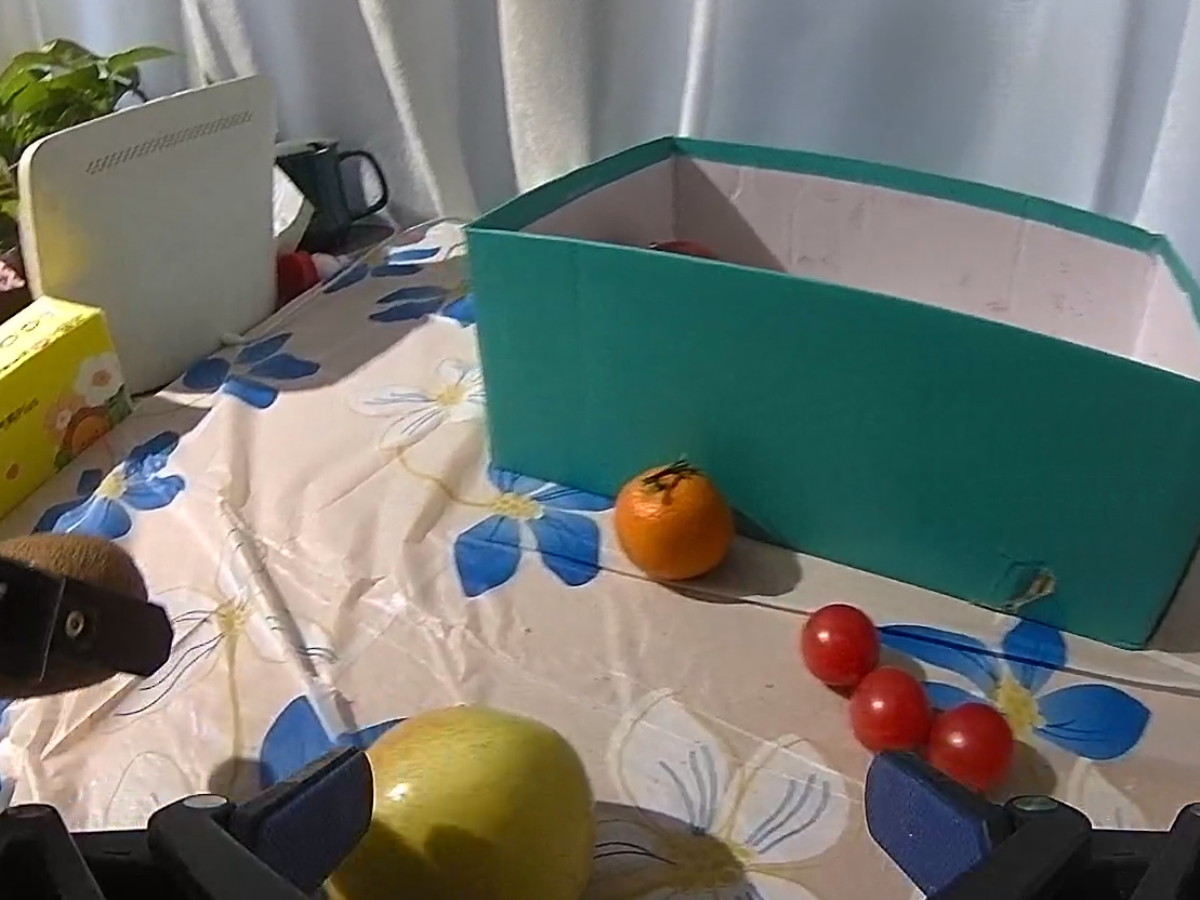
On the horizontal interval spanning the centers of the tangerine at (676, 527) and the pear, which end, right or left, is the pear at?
Left.
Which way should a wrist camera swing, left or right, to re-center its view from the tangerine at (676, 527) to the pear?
Left.
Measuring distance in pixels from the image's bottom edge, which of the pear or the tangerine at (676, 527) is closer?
The pear.
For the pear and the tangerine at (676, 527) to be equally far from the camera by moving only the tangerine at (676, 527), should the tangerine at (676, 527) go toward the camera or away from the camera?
Toward the camera.
